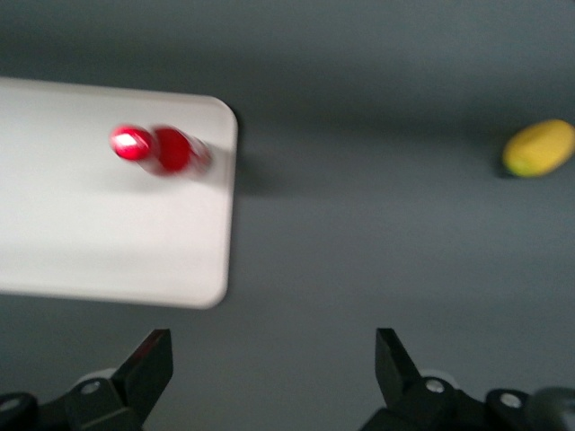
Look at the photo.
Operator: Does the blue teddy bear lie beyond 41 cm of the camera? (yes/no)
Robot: I can't see the blue teddy bear here.
Operator: I want to know how far the surface at 499,167 is from the surface at 547,118. (Unit: centimeters)
Robot: About 9.1 cm apart.
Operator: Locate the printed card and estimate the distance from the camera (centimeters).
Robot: There isn't a printed card in this view.
